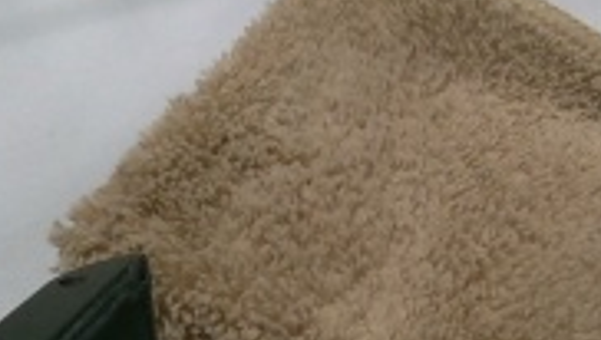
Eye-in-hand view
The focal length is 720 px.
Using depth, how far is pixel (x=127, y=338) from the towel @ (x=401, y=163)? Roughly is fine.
9 centimetres
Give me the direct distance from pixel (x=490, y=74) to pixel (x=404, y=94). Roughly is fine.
2 centimetres
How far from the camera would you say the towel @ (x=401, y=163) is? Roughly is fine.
16 centimetres
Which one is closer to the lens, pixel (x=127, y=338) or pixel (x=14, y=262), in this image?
pixel (x=127, y=338)
